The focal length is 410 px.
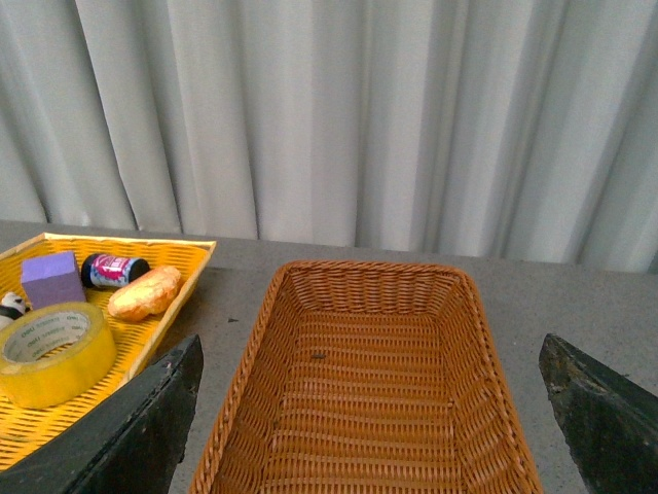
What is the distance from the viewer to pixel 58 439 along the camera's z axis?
62mm

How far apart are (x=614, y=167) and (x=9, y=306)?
852mm

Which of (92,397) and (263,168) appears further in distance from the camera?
(263,168)

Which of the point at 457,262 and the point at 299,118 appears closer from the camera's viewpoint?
the point at 299,118

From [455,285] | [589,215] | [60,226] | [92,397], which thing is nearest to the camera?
[92,397]

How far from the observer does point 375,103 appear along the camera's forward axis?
60.3 centimetres

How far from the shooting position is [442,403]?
402 mm

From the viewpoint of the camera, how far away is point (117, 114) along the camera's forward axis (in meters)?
0.604

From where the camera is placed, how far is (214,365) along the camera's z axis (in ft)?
1.524

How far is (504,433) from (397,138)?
1.395 ft

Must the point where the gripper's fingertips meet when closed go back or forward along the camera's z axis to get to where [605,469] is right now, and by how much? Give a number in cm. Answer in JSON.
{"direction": "back", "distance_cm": 2.3}

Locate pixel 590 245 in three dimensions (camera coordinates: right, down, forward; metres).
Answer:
(0.432, -0.011, 0.672)

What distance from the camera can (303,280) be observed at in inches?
20.72

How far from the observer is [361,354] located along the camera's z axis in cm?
46.1

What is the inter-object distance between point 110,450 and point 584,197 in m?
0.688

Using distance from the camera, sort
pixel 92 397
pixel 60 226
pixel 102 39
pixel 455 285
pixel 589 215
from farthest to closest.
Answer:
pixel 60 226, pixel 589 215, pixel 102 39, pixel 455 285, pixel 92 397

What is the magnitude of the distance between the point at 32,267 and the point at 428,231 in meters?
0.581

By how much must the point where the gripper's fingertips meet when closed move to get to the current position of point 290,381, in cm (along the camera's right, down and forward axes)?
(-4.9, 11.3, 32.9)

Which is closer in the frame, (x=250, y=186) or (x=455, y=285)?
(x=455, y=285)

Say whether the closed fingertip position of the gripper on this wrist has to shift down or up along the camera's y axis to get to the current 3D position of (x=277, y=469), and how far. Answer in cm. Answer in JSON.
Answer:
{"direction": "down", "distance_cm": 16.3}

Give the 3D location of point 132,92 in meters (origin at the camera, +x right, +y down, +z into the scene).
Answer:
(-0.289, -0.234, 0.593)

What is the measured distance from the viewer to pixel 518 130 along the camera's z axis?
59.0cm

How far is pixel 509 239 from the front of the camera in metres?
0.706

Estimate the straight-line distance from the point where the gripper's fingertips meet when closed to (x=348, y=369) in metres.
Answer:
0.357

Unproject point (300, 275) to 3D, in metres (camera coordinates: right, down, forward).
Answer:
(-0.037, 0.029, 0.524)

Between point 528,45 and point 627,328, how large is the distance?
383 mm

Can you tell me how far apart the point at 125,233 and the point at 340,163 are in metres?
0.410
